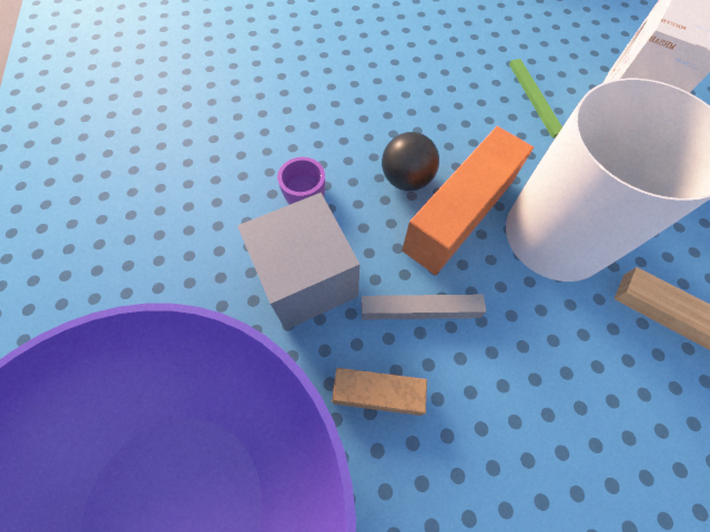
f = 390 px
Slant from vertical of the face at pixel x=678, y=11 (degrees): 90
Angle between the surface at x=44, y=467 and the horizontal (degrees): 37
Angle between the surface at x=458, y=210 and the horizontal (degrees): 0
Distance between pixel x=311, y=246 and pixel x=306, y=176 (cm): 10
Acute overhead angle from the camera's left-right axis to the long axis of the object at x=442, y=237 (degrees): 50
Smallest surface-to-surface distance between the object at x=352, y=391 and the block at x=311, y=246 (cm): 4
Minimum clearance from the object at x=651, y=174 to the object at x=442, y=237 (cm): 1
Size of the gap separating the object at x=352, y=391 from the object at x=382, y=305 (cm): 4
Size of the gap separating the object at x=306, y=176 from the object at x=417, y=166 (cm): 4
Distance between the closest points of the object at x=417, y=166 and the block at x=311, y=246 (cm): 6
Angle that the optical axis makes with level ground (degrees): 65
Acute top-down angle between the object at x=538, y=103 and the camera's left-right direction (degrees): 76
